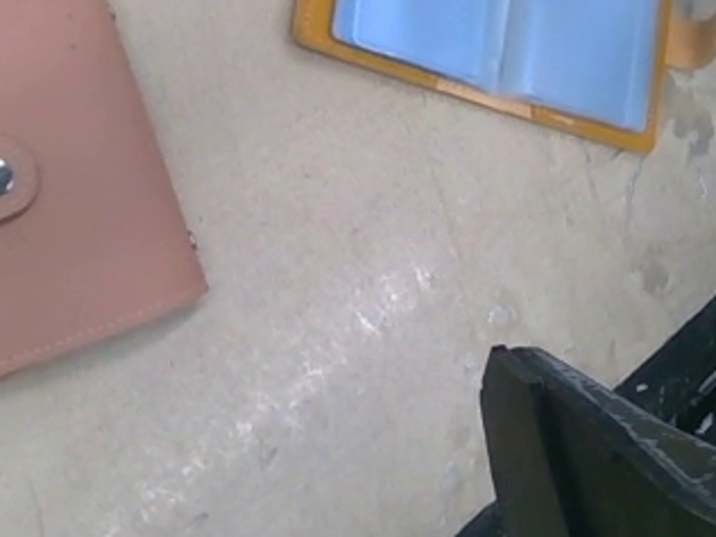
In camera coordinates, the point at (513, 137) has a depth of 0.367 m.
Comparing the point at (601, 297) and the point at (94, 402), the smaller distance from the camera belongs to the point at (94, 402).
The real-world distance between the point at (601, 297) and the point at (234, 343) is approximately 0.152 m.
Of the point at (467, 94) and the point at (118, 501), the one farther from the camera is the point at (467, 94).
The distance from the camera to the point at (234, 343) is 0.314 m.
